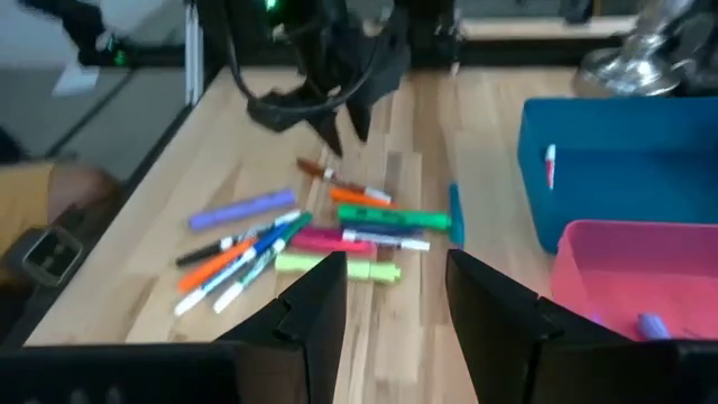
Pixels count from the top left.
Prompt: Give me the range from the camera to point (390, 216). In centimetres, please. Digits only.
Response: 38.8

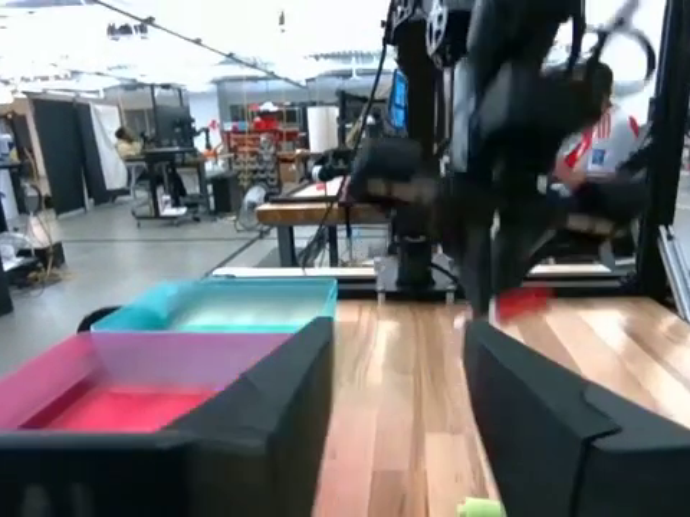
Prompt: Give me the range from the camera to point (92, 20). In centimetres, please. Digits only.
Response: 417.2

